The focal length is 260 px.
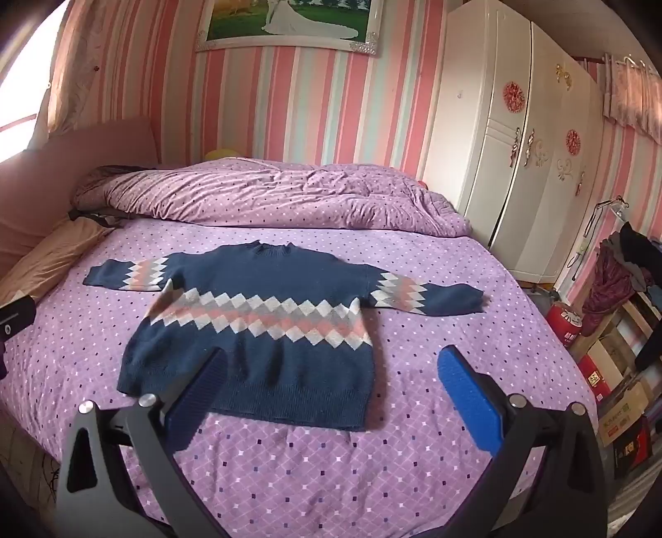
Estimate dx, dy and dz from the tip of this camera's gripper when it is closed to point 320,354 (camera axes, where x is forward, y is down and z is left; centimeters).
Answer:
(38.3, 13.3, 2.4)

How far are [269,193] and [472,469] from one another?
3.689ft

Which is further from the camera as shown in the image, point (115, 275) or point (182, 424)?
point (115, 275)

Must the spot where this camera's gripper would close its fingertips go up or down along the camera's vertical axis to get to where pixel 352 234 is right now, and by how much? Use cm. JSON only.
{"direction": "up", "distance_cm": 19.4}

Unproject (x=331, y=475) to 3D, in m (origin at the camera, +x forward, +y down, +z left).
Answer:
(0.307, 0.319, 0.001)

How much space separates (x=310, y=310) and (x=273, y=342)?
14.0 centimetres

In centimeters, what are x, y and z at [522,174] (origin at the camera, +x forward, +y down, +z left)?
(125.7, -65.2, -127.3)

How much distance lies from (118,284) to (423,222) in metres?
1.226

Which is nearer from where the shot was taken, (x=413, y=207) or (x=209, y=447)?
(x=209, y=447)

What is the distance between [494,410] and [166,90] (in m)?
2.342

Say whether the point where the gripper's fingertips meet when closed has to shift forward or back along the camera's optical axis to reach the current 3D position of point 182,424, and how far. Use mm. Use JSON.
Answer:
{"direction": "back", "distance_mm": 62}

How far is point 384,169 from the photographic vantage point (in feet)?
5.348

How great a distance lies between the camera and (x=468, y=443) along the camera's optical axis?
341mm

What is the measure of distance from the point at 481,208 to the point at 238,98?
1.864m

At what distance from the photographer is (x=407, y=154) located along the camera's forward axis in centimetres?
179.1

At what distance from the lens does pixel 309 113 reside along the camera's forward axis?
158.3cm

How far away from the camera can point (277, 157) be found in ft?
5.740

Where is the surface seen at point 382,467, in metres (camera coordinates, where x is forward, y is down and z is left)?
(0.321, 0.319, -0.084)

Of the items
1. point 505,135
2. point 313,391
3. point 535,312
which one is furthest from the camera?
point 505,135

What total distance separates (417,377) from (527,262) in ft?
6.290

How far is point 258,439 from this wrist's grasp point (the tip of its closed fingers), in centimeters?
33.9

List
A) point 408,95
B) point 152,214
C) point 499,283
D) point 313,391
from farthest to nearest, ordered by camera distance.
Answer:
point 408,95, point 152,214, point 499,283, point 313,391

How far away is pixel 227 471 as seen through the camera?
286 millimetres

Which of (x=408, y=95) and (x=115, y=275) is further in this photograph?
(x=408, y=95)

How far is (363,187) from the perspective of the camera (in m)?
1.206

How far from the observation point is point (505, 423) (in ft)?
0.198

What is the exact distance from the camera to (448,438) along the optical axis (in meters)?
0.352
